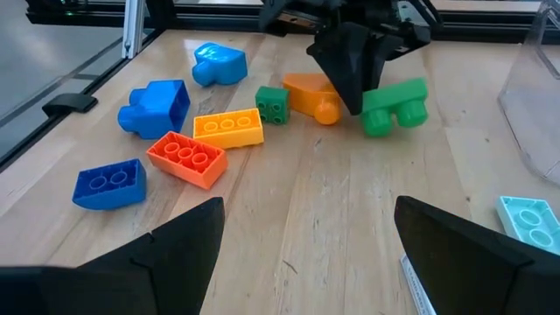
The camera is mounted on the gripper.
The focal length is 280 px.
Ignoring sideways offset, the small four-stud brick near (272, 103) is ahead of the fingertips along the gripper's pointing direction by 191 mm.
The left/right gap between the gripper fingers and the two-stud brick near (396, 104) measures 95 mm to the right.
The gripper is lined up with the orange brick near (312, 95) once it moves 21 mm to the right and 16 mm up.
For a straight-on approach to the small four-stud brick near (272, 103), shift the end effector 20 mm to the left and 8 mm up.
From the viewpoint of this photo, the two-stud brick near (396, 104) is 259 mm away.
The up/down offset of the two-stud brick near (396, 104) from the tool axis, in the gripper frame, is 12 mm up.
Measured along the approach axis, the fingertips are short of the orange brick near (312, 95) by 198 mm.
